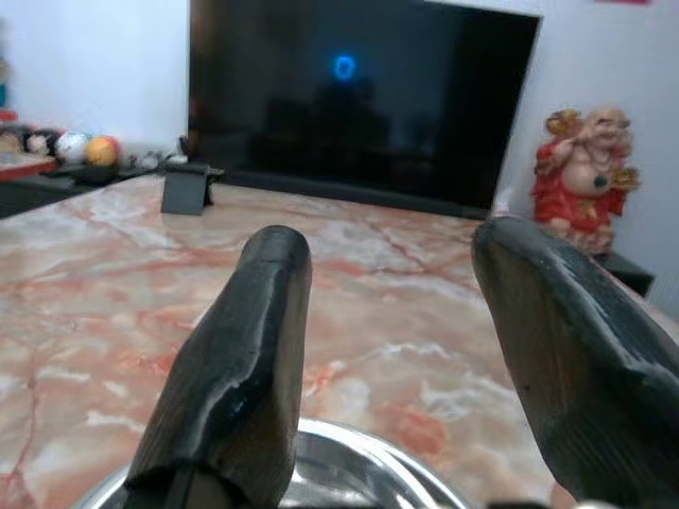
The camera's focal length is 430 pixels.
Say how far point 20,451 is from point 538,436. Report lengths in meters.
0.268 meters

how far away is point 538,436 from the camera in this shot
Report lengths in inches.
3.0 inches

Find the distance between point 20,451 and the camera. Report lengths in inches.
9.0 inches

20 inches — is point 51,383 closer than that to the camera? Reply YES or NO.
YES

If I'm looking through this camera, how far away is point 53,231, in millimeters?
531 millimeters

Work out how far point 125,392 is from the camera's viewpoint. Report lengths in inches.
10.9 inches

